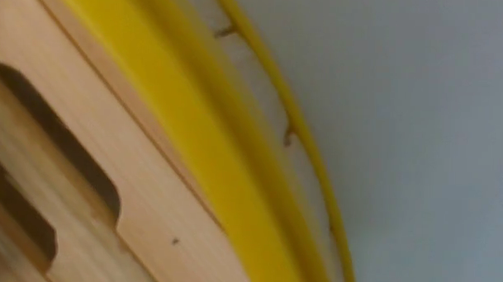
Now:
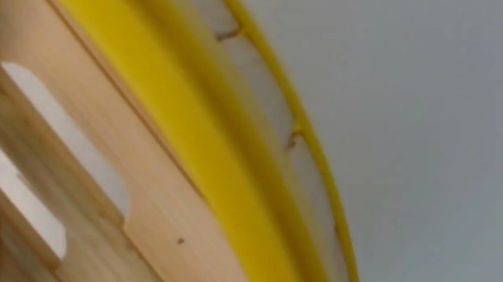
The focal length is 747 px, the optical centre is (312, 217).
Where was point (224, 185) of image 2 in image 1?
moved
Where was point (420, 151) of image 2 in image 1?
out of view
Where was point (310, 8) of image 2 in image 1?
out of view
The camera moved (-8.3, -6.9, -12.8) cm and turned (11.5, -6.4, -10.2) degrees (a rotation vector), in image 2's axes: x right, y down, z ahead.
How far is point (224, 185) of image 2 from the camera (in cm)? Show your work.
Same point in image 1: it moved, so can't triangulate
Estimated depth: about 6.9 cm
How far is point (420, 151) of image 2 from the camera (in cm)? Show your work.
Same point in image 1: out of view, so can't triangulate
Estimated depth: about 26.8 cm
